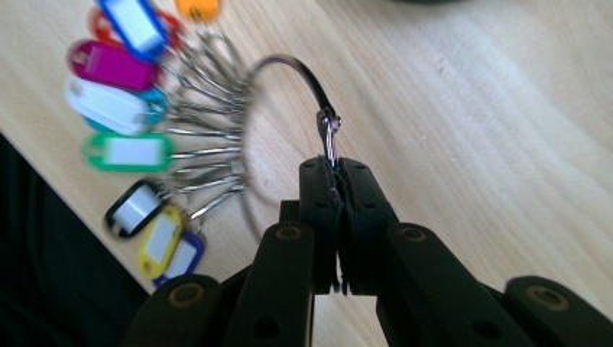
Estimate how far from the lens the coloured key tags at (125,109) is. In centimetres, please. 16.6
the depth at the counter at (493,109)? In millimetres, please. 171
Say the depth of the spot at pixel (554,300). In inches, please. 2.1
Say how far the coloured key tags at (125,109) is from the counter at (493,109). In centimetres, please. 19.8
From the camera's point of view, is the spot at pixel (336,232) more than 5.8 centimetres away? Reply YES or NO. YES
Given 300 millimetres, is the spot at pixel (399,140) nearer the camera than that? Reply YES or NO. YES
